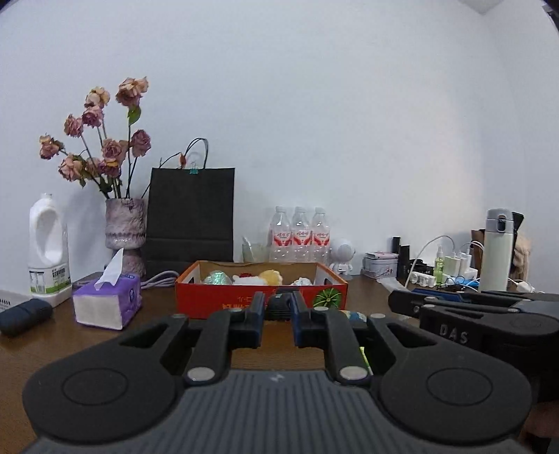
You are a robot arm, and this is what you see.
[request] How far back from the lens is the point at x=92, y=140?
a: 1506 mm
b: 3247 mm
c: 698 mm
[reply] c
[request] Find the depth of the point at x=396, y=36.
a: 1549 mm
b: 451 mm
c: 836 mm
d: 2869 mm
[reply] c
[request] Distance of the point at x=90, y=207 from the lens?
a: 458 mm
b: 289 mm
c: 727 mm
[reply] c
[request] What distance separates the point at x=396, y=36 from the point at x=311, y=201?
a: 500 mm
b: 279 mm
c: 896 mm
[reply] c
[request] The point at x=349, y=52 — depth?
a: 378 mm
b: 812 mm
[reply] b
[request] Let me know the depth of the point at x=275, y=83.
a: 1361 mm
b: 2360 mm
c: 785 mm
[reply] c
